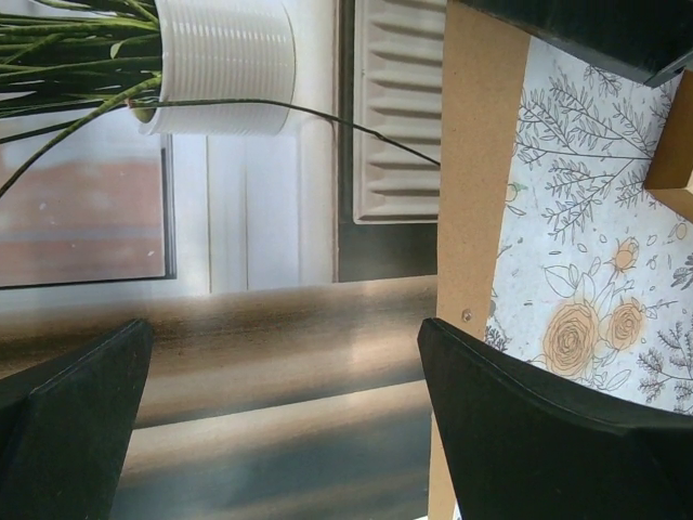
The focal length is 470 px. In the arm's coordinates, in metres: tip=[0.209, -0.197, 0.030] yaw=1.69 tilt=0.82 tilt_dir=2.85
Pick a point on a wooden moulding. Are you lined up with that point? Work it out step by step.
Wooden moulding: pixel (684, 183)
Where the gripper would land if lowered vertically: (266, 311)
Error right in the picture ≈ 0.210 m
Error up in the picture ≈ 0.047 m
Picture right, in the arm's axes = (cos(yaw), sin(yaw)) = (cos(1.69), sin(1.69)) = (-0.119, 0.993)
Picture up, in the arm's axes = (-sin(yaw), cos(yaw)) = (-0.993, -0.119)
Move = error right × picture right + error up × picture up = 0.210 × (-0.119, 0.993) + 0.047 × (-0.993, -0.119) = (-0.072, 0.203) m
Goal = tip + move = (0.209, -0.197) + (-0.072, 0.203) = (0.137, 0.006) m
Length of the move = √((-0.072)² + 0.203²) = 0.215 m
Lined up (within 0.02 m)? 0.215 ≥ 0.02, so no
